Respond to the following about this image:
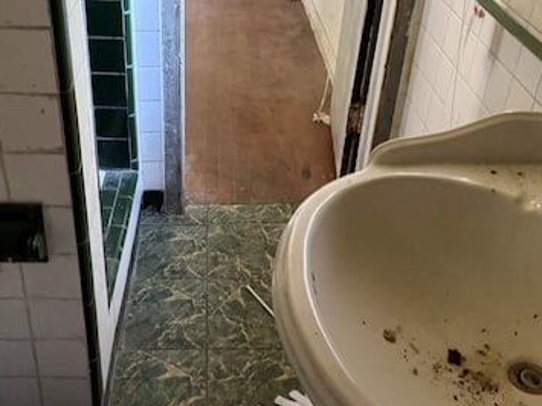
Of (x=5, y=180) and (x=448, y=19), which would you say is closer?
(x=5, y=180)

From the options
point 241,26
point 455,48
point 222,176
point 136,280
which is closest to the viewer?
point 455,48

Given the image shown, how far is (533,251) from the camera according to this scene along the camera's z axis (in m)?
1.00

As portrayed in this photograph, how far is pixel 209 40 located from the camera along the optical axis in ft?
12.8

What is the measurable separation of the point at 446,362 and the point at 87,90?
0.82 m

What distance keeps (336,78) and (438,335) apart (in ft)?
6.31

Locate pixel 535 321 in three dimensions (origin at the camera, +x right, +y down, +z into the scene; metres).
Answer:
(0.37, 0.17, 0.99)

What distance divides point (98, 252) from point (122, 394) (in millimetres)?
455

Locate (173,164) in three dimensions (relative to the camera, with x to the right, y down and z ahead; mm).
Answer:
(-338, -134, 2327)

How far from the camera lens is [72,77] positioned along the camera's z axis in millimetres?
1137

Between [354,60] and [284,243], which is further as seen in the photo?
[354,60]

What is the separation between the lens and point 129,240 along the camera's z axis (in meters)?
2.05

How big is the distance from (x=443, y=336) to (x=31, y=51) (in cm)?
78

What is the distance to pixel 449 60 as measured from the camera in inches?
68.6

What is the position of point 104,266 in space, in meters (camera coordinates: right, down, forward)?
(-0.40, 0.15, 1.59)

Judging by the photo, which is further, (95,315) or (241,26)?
(241,26)

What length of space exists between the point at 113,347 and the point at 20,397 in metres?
0.33

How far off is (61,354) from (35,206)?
14.8 inches

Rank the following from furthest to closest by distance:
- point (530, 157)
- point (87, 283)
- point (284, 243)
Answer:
point (87, 283)
point (530, 157)
point (284, 243)

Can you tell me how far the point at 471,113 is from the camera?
1616mm

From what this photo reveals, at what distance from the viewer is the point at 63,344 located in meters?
1.42

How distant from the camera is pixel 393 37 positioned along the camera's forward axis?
2017 mm

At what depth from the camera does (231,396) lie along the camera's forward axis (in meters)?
1.73
